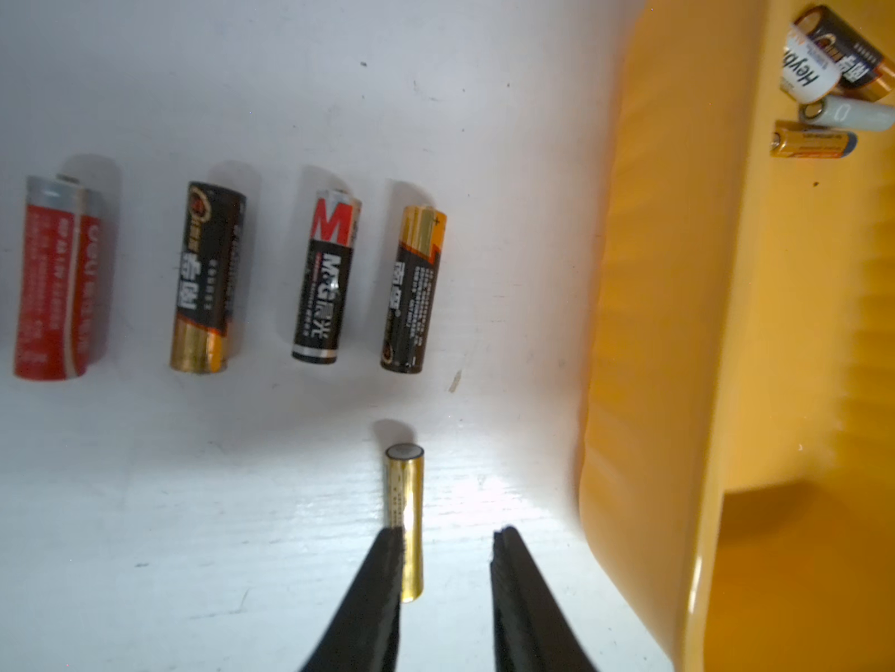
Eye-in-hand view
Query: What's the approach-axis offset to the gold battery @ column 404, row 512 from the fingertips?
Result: 22 mm
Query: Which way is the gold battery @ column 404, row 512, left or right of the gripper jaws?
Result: left
